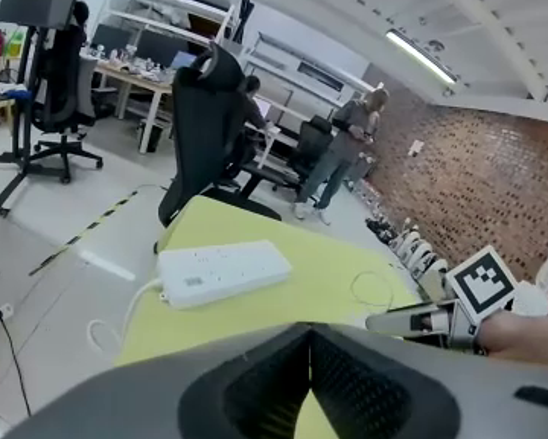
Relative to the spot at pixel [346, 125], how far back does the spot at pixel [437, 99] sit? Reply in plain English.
Seen from the camera, the spot at pixel [437, 99] lies further off than the spot at pixel [346, 125] by about 3.4 feet.
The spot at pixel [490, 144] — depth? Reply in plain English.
The spot at pixel [490, 144] appears at a camera distance of 7.0 feet.
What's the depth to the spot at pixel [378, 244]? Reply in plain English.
The distance between the lens and the spot at pixel [378, 244] is 9.6 feet.
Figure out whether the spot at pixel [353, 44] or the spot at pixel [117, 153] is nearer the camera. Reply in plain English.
In the depth comparison of the spot at pixel [117, 153] and the spot at pixel [353, 44], the closer one is the spot at pixel [117, 153].
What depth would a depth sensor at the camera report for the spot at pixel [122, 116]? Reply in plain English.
In camera coordinates, the spot at pixel [122, 116] has a depth of 9.6 feet.
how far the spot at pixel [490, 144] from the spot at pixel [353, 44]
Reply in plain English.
The distance from the spot at pixel [490, 144] to the spot at pixel [353, 44] is 8.3 feet.
